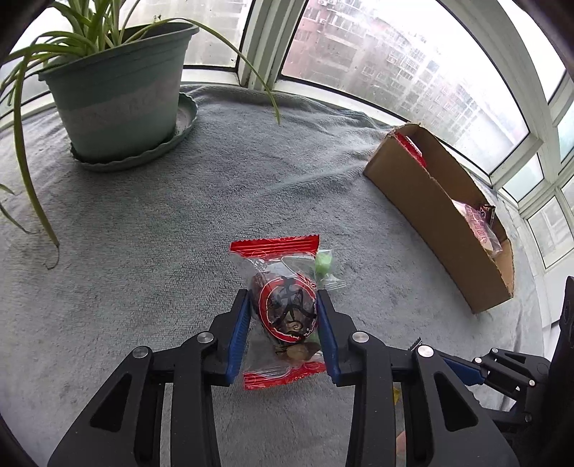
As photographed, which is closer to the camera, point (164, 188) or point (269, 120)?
point (164, 188)

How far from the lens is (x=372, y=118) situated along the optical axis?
1.086ft

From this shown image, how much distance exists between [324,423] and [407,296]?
0.430 feet

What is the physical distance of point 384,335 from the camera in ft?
0.493

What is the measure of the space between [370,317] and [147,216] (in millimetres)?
188

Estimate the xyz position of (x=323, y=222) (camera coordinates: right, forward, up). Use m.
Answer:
(0.035, 0.186, 0.014)

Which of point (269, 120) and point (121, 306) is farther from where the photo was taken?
point (269, 120)

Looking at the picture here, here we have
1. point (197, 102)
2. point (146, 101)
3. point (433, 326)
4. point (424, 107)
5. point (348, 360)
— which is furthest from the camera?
point (424, 107)

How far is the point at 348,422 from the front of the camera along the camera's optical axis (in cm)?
10.9

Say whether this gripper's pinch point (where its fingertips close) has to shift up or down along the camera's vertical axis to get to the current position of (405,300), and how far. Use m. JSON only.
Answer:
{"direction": "down", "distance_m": 0.021}

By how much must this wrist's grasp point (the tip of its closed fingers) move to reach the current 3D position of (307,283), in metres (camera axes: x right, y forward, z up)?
(0.012, -0.026, 0.013)

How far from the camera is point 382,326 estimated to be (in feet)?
0.504

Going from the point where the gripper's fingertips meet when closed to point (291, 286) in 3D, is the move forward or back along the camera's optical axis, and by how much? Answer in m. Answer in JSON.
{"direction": "back", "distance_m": 0.030}

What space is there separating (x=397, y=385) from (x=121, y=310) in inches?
7.57

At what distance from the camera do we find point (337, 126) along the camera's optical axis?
28.7 cm

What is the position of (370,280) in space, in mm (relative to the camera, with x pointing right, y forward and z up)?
(73, 172, -34)

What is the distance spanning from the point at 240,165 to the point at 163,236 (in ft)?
0.315

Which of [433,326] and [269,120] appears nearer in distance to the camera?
[433,326]

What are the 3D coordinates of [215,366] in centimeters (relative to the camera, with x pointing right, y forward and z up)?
(-2.2, 6.2, -4.2)

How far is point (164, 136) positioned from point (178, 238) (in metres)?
0.109

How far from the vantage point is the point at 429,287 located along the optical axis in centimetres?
18.9

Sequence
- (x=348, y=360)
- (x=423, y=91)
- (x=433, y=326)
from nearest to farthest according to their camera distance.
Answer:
1. (x=348, y=360)
2. (x=433, y=326)
3. (x=423, y=91)

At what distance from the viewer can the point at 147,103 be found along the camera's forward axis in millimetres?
123

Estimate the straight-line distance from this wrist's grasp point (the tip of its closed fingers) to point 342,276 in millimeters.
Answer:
59

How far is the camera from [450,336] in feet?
0.547

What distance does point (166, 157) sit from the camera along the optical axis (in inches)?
6.84

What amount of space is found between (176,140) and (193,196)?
6.4cm
